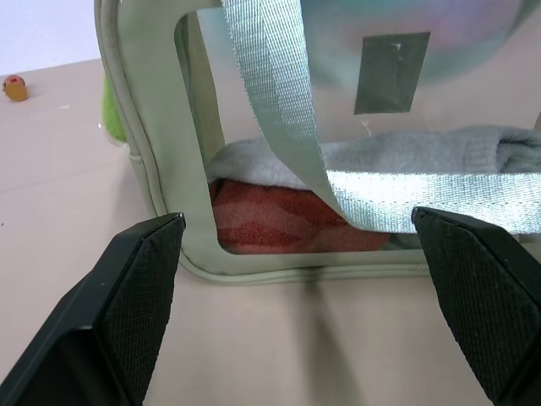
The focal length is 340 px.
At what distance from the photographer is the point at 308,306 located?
164 mm

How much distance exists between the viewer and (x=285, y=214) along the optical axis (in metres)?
0.187

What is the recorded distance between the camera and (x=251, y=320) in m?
0.161

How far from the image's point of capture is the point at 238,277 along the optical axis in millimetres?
179

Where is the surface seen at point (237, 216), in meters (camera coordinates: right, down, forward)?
(-0.020, 0.007, 0.187)

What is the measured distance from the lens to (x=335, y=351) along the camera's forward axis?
147 millimetres

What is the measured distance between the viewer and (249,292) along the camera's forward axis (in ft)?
0.564

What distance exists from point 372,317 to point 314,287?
3.1cm

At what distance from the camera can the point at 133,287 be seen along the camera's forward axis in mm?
67

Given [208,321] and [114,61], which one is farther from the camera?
[208,321]

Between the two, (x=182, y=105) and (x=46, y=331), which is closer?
(x=46, y=331)

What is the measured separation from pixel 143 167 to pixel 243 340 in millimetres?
90

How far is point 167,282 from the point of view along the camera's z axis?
3.34 inches

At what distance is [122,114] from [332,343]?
5.20 inches

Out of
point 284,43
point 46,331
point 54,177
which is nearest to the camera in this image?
point 46,331

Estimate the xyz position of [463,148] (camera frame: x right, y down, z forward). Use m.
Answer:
(0.102, -0.030, 0.178)

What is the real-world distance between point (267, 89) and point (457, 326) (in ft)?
0.270

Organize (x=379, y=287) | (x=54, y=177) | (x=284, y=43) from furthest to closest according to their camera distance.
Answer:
(x=54, y=177) > (x=379, y=287) > (x=284, y=43)

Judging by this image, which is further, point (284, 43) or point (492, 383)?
point (284, 43)

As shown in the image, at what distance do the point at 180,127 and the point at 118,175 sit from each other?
15.2 cm

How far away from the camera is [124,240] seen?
0.075 m

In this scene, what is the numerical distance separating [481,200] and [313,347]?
9.5 centimetres

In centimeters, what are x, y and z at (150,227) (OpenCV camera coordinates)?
(-3.1, 0.6, 8.4)
